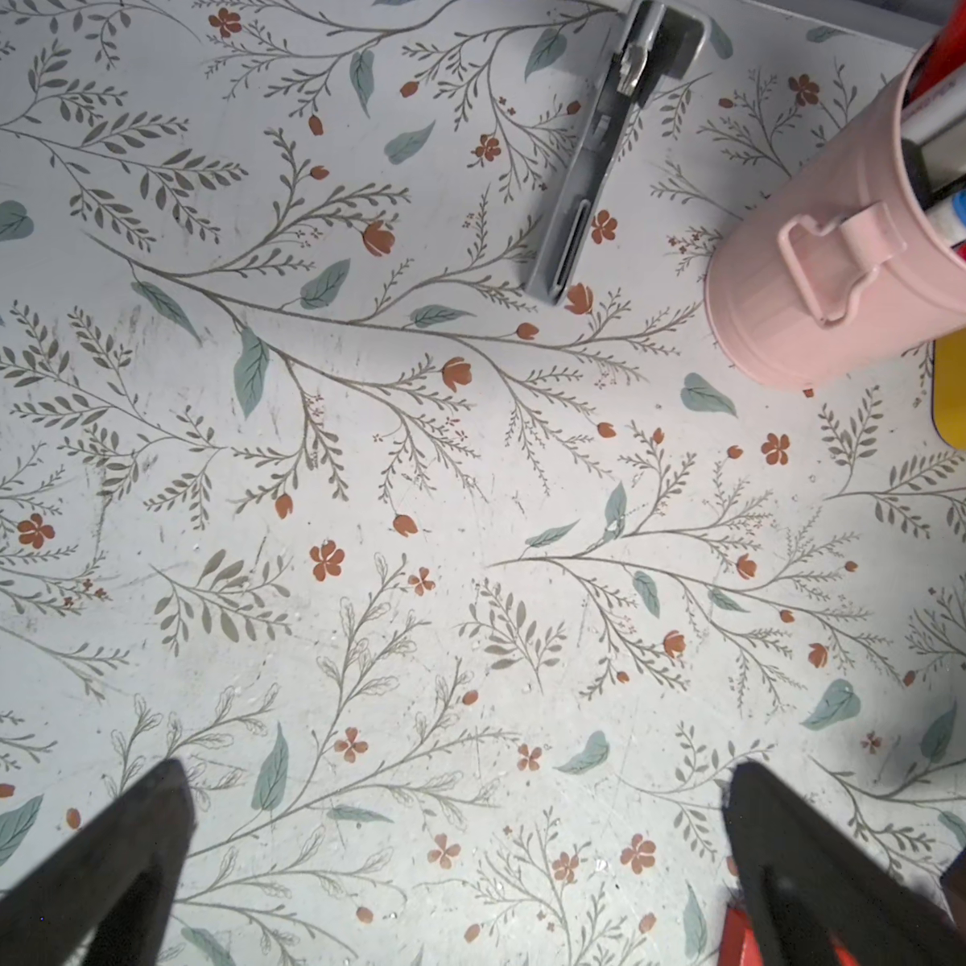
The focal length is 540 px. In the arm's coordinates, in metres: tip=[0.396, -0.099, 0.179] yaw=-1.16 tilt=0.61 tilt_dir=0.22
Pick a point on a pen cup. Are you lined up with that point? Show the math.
Pen cup: pixel (836, 279)
Where the gripper would land if lowered vertically: (418, 646)
Offset right in the picture ~ 0.155 m
Offset up in the picture ~ 0.135 m
Picture right, in the arm's axes = (cos(yaw), sin(yaw)) = (cos(-1.16), sin(-1.16)) = (0.399, -0.917)
Picture up, in the arm's axes = (-sin(yaw), cos(yaw)) = (0.917, 0.399)
Move = offset right * picture right + offset up * picture up = 0.155 * (0.399, -0.917) + 0.135 * (0.917, 0.399) = (0.186, -0.088) m
New position = tip + move = (0.396, -0.099) + (0.186, -0.088) = (0.582, -0.187) m
Distance to move = sqrt(0.186**2 + (-0.088)**2) = 0.206 m
Lined up (within 0.02 m)? 0.206 >= 0.02, so no
